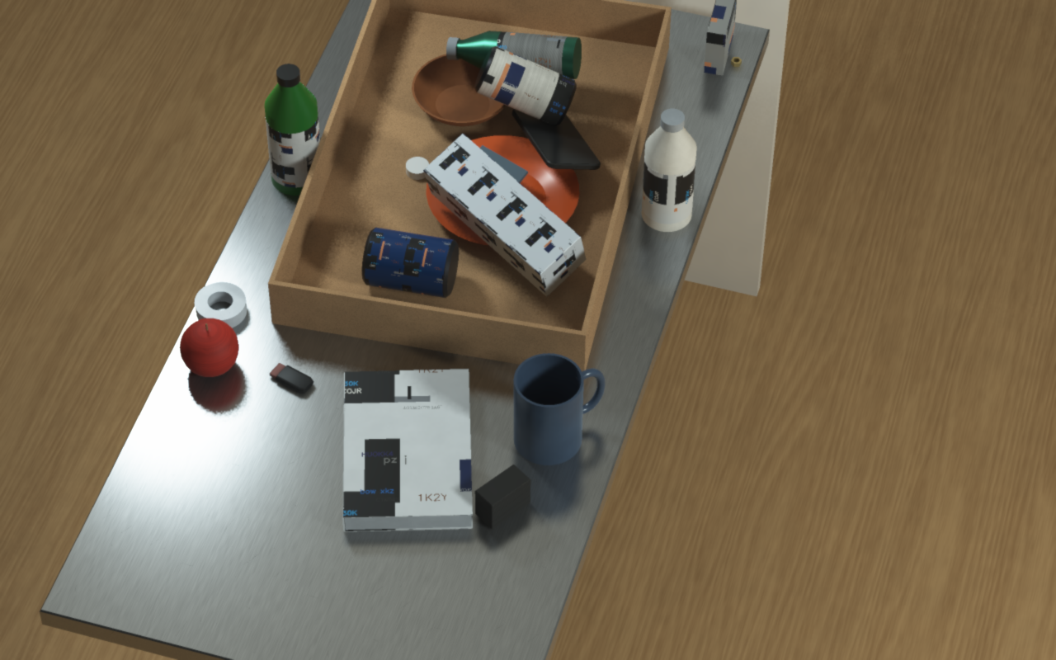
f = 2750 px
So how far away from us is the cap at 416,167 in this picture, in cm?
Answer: approx. 361 centimeters
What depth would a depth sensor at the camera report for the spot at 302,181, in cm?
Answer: approx. 358 centimeters
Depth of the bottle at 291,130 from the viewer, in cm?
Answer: approx. 351 centimeters
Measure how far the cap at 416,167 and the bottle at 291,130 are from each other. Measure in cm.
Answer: approx. 19 centimeters
